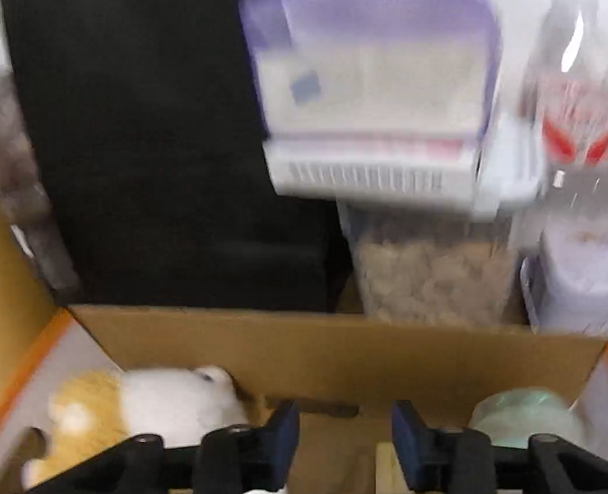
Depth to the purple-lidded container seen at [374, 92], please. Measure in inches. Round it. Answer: 7 in
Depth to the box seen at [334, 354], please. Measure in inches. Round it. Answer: 9 in
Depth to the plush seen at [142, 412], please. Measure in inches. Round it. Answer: 8 in
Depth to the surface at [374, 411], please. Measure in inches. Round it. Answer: 9 in
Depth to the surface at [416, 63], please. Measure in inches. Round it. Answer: 6 in
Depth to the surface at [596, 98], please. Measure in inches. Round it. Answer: 9 in
